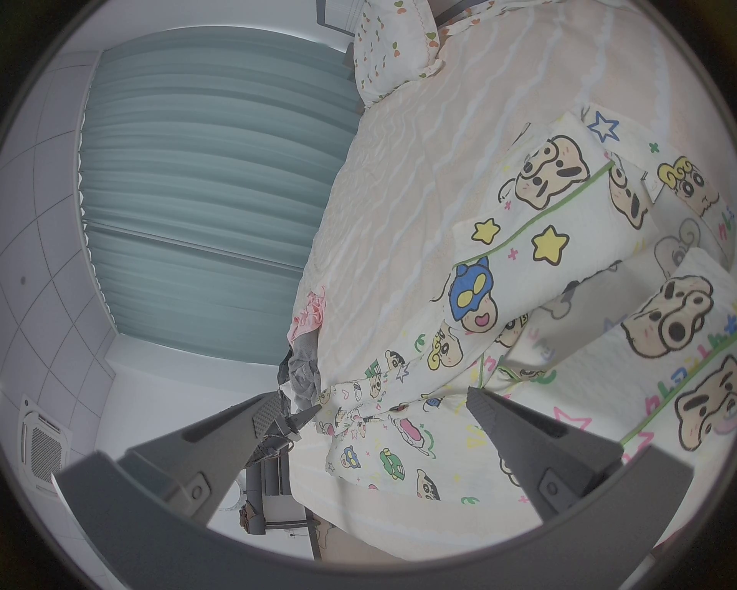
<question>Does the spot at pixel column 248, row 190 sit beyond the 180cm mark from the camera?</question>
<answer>no</answer>
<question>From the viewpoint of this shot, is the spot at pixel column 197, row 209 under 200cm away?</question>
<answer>yes</answer>
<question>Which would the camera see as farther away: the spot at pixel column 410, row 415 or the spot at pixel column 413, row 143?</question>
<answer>From the camera's viewpoint, the farther of the spot at pixel column 410, row 415 and the spot at pixel column 413, row 143 is the spot at pixel column 413, row 143.</answer>
